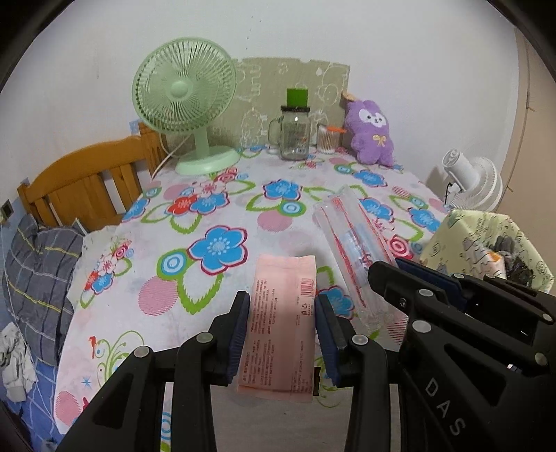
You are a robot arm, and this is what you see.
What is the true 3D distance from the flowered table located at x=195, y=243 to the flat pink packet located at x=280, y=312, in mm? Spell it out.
Two hundred thirteen millimetres.
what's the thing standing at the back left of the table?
it's a light green fan on a stand.
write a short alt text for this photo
a black robot gripper reaches over a table with a few household items on it.
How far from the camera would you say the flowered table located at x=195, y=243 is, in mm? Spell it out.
Two hundred eighty-five millimetres.
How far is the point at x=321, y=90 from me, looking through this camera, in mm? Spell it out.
Five hundred two millimetres.
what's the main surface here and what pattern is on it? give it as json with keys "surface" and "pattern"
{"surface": "table", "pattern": "colorful flowers on white"}
